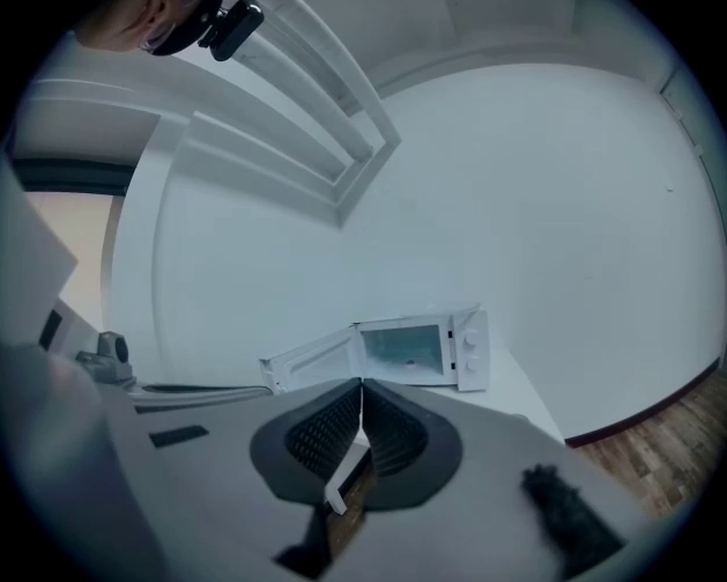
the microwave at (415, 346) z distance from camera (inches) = 31
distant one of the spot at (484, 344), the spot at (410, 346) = spot at (410, 346)
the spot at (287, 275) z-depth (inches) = 28
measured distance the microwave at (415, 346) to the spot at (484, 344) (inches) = 15
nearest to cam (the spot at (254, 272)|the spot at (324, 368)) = spot at (324, 368)
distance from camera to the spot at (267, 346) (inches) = 23
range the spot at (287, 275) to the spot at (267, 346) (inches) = 12
